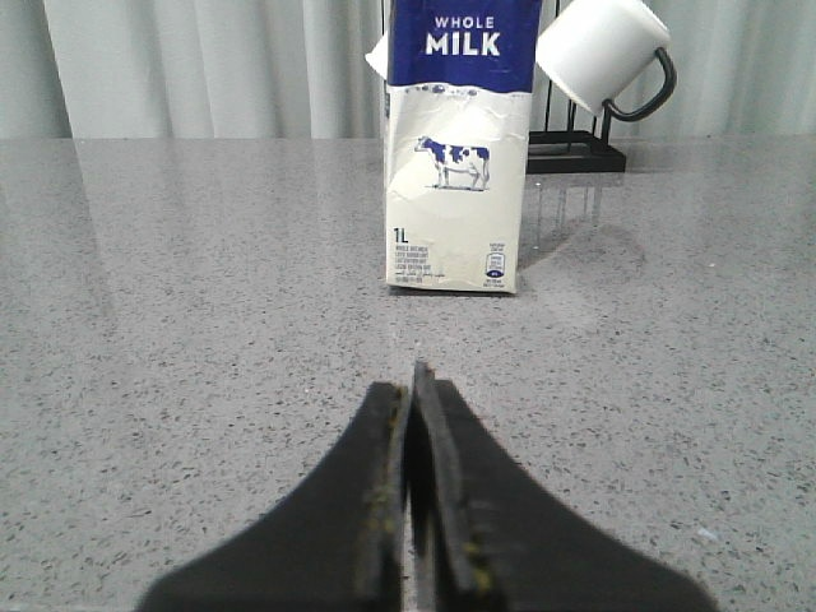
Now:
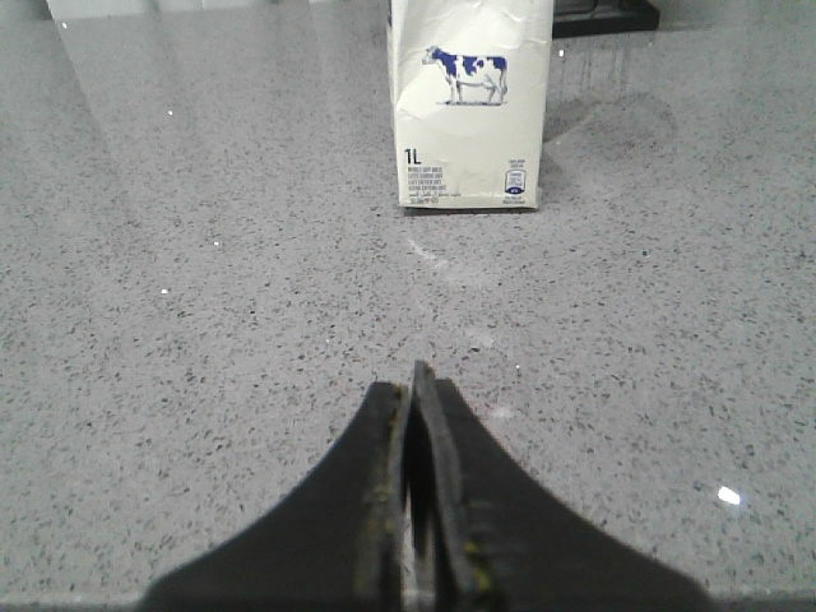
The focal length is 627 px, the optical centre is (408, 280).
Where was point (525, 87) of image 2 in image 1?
[506, 176]
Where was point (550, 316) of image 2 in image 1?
[527, 378]
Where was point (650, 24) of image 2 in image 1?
[618, 167]
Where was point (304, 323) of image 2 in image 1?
[284, 375]
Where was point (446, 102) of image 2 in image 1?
[434, 186]
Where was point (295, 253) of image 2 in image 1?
[281, 319]
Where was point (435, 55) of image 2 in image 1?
[426, 144]
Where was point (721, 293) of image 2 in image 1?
[690, 367]
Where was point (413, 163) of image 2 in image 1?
[401, 242]
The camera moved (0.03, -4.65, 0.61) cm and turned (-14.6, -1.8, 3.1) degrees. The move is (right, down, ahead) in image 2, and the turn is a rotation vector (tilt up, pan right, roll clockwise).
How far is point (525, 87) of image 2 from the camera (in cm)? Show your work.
Match in image 1: (506, 176)
Lens distortion: small
With the camera's turn undone = (506, 176) rotated by (14.6, 1.8, -3.1) degrees = (524, -7)
Shift in y = -7 - 87 = -94 px
Pixels from centre = -7 - 280 = -287 px
Depth = (focal length · move down - pixels from centre · move ahead) / shift = (627 · (-4.65) - (-287) · 0.61) / (-94) = (-2915.55 - (-175.07)) / (-94) = -2740.48 / (-94) = 29.2 cm
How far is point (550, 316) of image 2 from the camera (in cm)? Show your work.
Match in image 1: (527, 378)
Lens distortion: small
With the camera's turn undone = (527, 378) rotated by (14.6, 1.8, -3.1) degrees = (548, 210)
Shift in y = 210 - 316 = -106 px
Pixels from centre = 210 - 280 = -70 px
Depth = (focal length · move down - pixels from centre · move ahead) / shift = (627 · (-4.65) - (-70) · 0.61) / (-106) = (-2915.55 - (-42.7)) / (-106) = -2872.85 / (-106) = 27.1 cm
